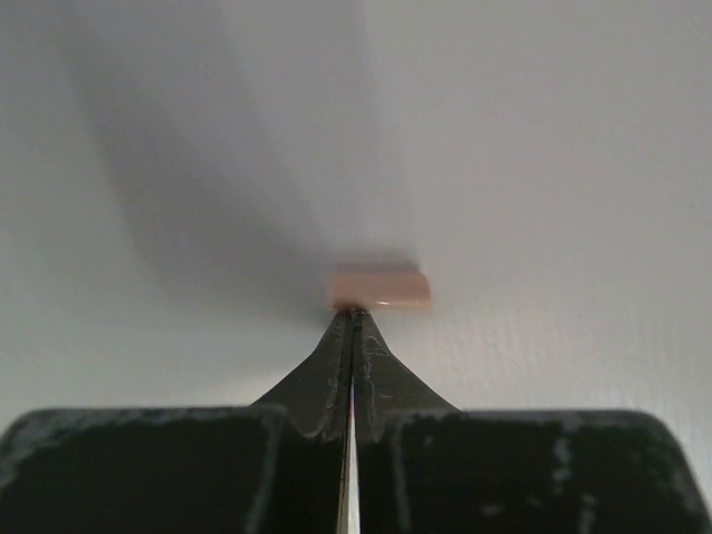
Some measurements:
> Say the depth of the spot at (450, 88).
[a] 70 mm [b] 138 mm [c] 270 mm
[b]
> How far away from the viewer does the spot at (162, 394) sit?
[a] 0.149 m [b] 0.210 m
[a]
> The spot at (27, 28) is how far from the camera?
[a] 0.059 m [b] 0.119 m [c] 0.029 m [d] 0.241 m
[b]
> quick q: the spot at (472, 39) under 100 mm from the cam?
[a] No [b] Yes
[a]
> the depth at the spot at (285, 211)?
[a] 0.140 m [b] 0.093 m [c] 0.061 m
[a]
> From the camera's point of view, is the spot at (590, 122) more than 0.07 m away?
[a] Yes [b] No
[a]
